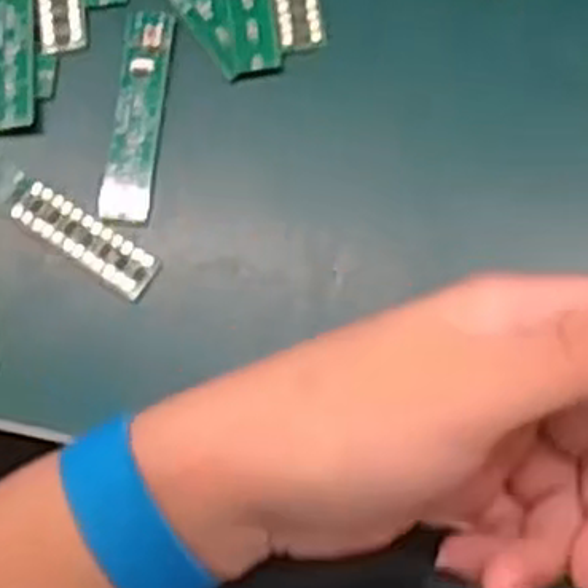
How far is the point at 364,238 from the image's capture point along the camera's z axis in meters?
0.397

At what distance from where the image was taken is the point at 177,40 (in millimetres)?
422

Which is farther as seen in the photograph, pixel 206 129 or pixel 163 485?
pixel 206 129

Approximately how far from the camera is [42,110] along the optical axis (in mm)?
423

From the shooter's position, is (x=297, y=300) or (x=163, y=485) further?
(x=297, y=300)

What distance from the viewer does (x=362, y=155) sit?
40.7cm

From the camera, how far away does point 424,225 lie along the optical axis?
0.398 metres

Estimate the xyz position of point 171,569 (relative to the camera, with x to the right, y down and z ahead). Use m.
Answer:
(-0.029, 0.065, 0.264)

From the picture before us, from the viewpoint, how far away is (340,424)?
0.790 ft

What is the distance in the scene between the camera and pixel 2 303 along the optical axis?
1.320 ft

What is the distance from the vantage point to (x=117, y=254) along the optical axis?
1.322 feet

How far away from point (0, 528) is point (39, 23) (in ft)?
0.736

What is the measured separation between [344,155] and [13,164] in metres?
0.122

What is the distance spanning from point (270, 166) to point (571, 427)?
176 mm

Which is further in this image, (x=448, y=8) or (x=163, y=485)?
(x=448, y=8)

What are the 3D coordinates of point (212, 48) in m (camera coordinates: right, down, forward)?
(-0.031, -0.094, 0.420)

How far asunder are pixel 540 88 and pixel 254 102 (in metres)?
0.109

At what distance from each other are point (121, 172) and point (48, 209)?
2.9 centimetres

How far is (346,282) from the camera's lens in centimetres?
39.2

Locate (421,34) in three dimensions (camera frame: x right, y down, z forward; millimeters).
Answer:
(49, -100, 417)

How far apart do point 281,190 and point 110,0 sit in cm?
10.4
